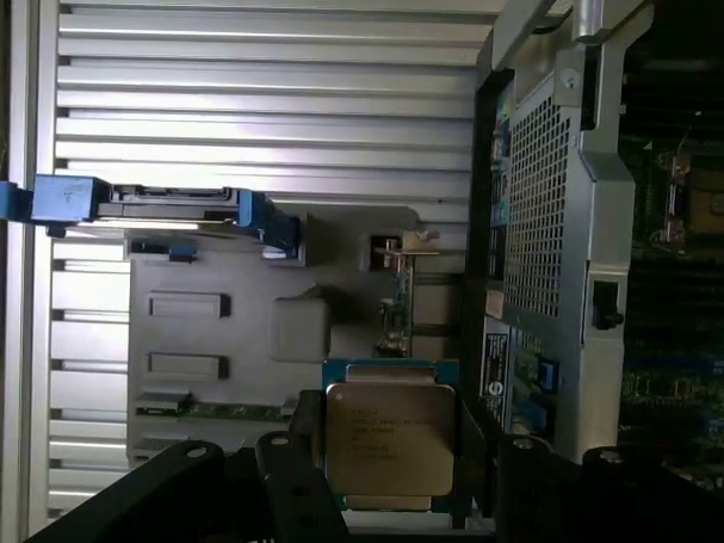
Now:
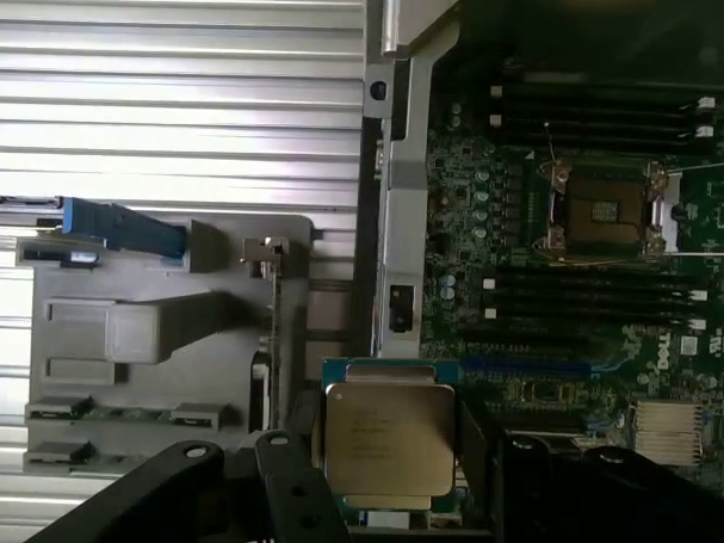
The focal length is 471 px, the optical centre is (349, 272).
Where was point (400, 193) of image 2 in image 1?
[605, 185]
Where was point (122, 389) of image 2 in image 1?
[223, 385]
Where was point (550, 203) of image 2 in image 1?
[670, 195]
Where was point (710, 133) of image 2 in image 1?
out of view
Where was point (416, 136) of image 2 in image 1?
[608, 126]
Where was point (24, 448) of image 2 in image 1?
[123, 444]
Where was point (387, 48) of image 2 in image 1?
[581, 32]
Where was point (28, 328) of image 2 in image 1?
[124, 323]
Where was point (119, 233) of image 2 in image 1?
[273, 226]
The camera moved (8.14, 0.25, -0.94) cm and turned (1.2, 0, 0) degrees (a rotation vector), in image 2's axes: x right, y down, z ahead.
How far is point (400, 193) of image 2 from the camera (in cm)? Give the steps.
In image 1: (605, 185)
Lens distortion: small
With the camera's turn undone = (605, 185) rotated by (-1.2, 0, 0) degrees = (604, 195)
Disparity in x = 604 - 400 = 204 px
Pixels from centre = 604 - 349 = 255 px
Depth = (focal length * move right - pixels from centre * move ahead) / disparity = (471 * 8.14 - 255 * (-0.94)) / 204 = (3833.94 - (-239.7)) / 204 = 4073.64 / 204 = 20.0 cm
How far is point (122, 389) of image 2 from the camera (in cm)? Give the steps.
In image 1: (223, 385)
Lens distortion: small
With the camera's turn undone = (223, 385) rotated by (-1.2, 0, 0) degrees = (222, 395)
Disparity in x = 222 - 122 = 100 px
Pixels from centre = 222 - 349 = -127 px
Depth = (focal length * move right - pixels from centre * move ahead) / disparity = (471 * 8.14 - (-127) * (-0.94)) / 100 = (3833.94 - 119.38) / 100 = 3714.56 / 100 = 37.1 cm
